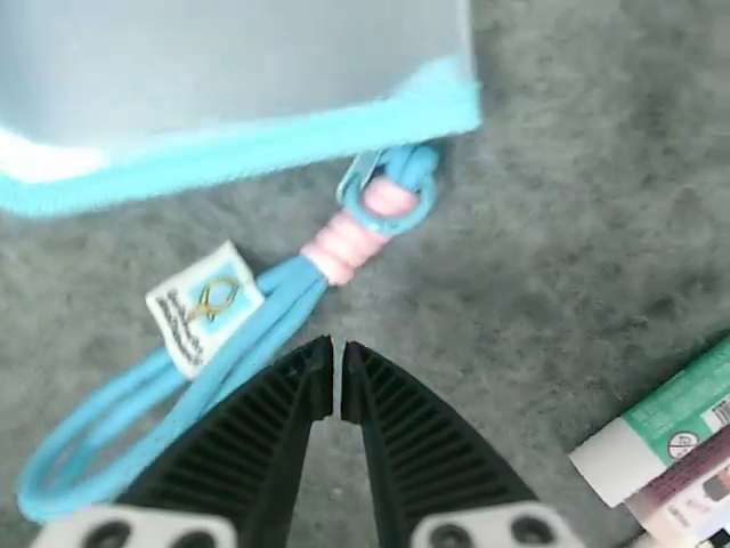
For this image, is the spot at pixel 175,324 less than 10 inches away from the camera? (yes/no)

Yes.

Is the spot at pixel 613,521 more in the foreground than the spot at pixel 426,214? (yes/no)

No.

Which is closest to the camera between the spot at pixel 444,418 and the spot at pixel 529,380?

The spot at pixel 444,418.

From this vantage point, how far off is the spot at pixel 313,399?

Roughly 4.6 inches.

From this vantage point, how far off is the spot at pixel 373,532?

Roughly 7.0 inches.

